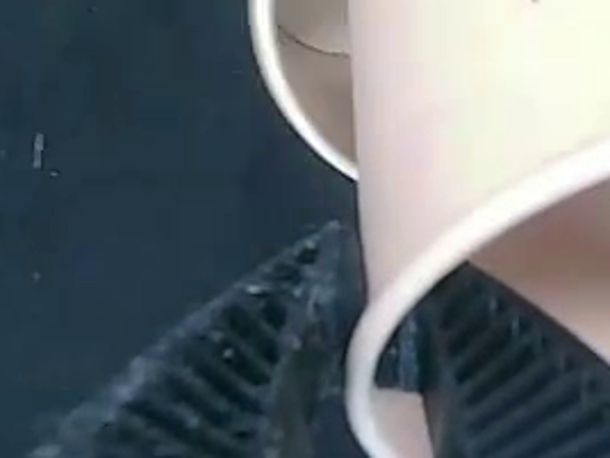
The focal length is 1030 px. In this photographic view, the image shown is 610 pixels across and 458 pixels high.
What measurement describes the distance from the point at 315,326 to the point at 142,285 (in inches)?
6.84

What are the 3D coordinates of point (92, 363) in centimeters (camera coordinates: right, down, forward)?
(-5.5, 3.5, 29.1)

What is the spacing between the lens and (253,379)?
0.355 feet

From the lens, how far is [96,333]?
28.8cm

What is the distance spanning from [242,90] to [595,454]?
0.621ft

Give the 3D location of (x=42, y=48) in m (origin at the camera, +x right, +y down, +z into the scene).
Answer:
(-0.062, -0.043, 0.257)

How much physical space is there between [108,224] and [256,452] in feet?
0.608

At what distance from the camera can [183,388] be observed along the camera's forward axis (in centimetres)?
10.6

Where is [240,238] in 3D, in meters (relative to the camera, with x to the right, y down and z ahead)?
(-0.017, 0.002, 0.286)

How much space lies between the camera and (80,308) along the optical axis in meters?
0.285

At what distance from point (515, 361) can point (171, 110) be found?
177 mm

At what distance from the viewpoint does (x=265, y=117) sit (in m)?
0.274

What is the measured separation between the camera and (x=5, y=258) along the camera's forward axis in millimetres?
276

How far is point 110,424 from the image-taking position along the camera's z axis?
102mm

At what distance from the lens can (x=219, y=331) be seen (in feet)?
0.377

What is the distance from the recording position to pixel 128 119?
26.8cm
